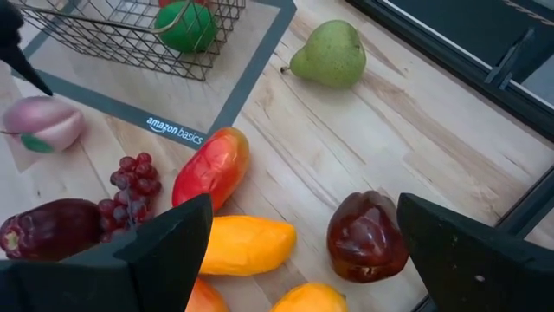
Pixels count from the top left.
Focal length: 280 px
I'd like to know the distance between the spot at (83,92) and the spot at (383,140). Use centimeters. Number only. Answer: 44.7
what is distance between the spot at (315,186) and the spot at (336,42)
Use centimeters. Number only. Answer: 16.9
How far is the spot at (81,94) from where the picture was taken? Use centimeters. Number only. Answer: 43.2
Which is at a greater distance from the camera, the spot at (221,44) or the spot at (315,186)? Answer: spot at (221,44)
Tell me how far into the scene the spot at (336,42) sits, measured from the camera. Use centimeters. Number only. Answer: 32.6
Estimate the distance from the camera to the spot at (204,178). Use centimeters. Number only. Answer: 29.4
